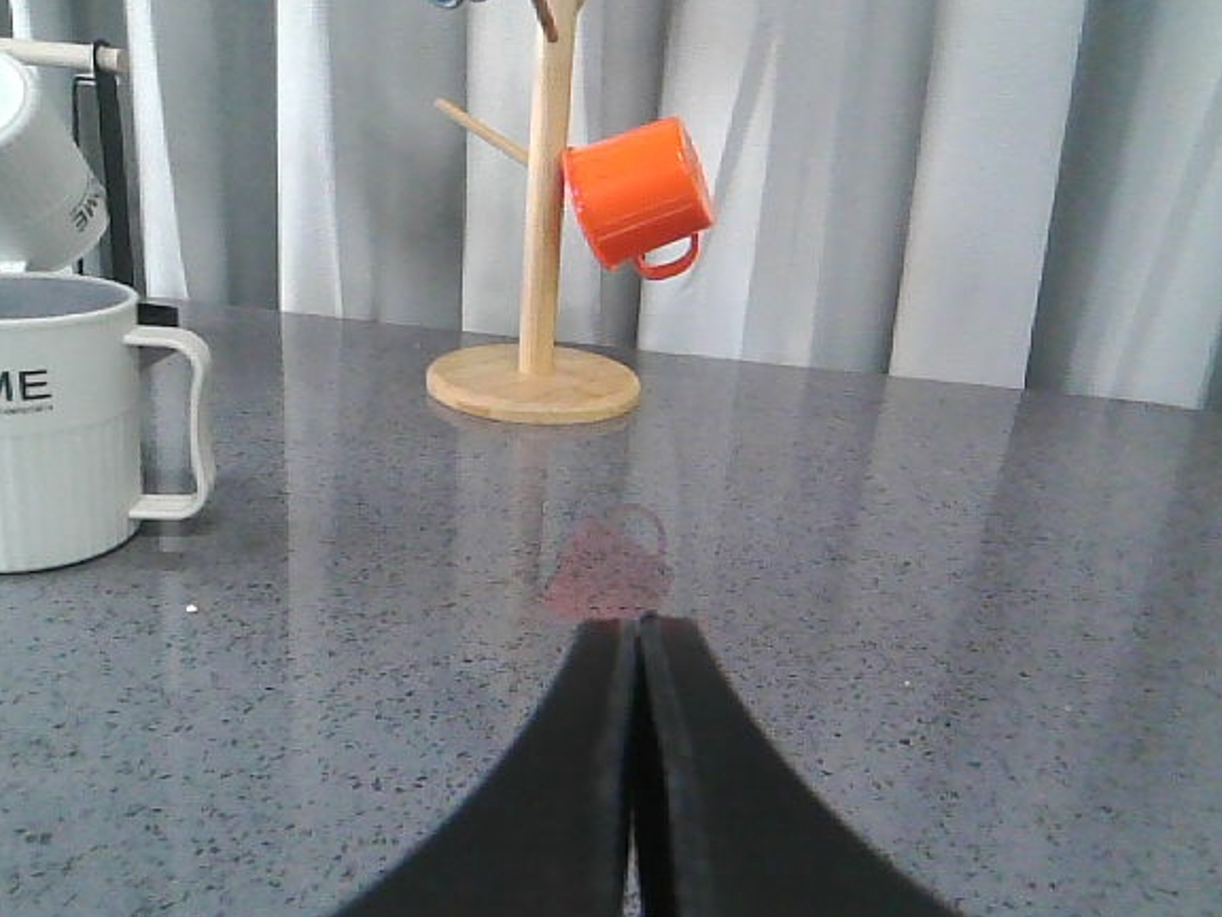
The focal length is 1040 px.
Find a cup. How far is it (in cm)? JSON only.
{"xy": [54, 417], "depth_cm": 37.2}
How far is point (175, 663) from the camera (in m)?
0.345
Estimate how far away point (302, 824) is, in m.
0.281
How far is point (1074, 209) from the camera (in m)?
0.719
